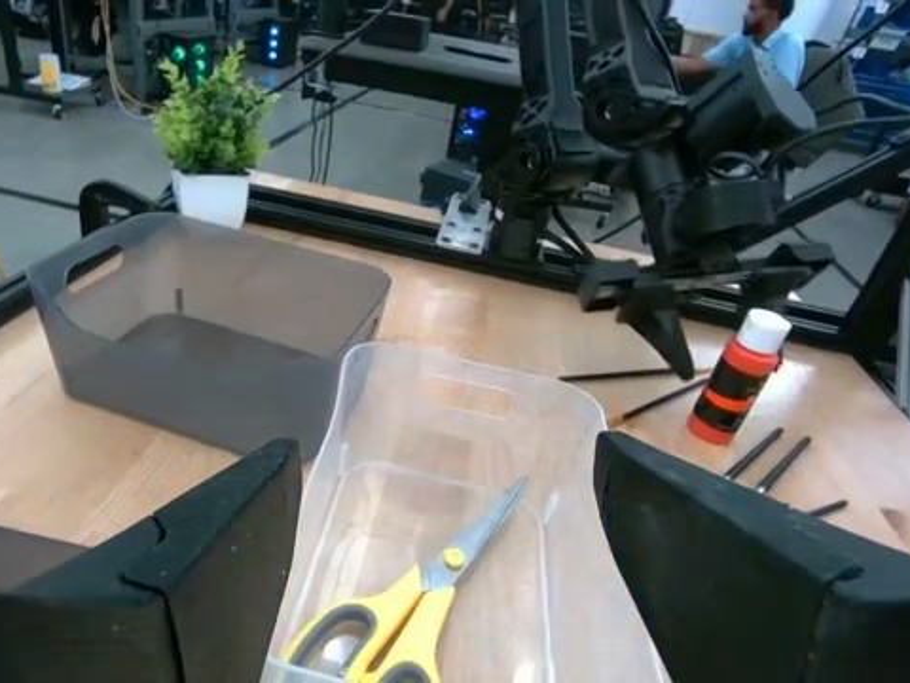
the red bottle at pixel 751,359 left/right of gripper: right
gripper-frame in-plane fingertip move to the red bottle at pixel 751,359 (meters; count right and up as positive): [0.237, -0.094]
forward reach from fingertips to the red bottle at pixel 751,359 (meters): 0.293
